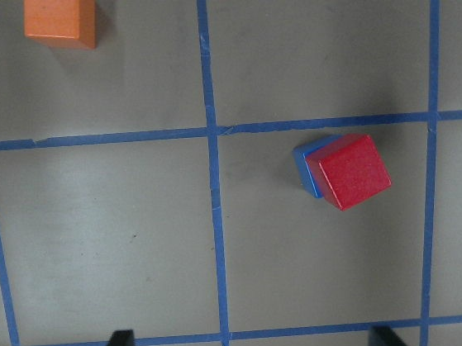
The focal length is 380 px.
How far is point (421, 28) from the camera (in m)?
0.396
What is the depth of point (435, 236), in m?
0.438
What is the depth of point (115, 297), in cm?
44.4
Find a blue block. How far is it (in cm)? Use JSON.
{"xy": [304, 150], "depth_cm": 37.5}
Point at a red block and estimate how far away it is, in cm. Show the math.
Position in the image: (350, 173)
Endpoints: (334, 142), (364, 199)
Size in pixels = √((364 − 334)² + (199 − 142)²) = 64 px
Real size ≈ 5.9 cm
Distance = focal length × real size ÷ size in pixels = 380 × 5.9 ÷ 64 = 35.0 cm
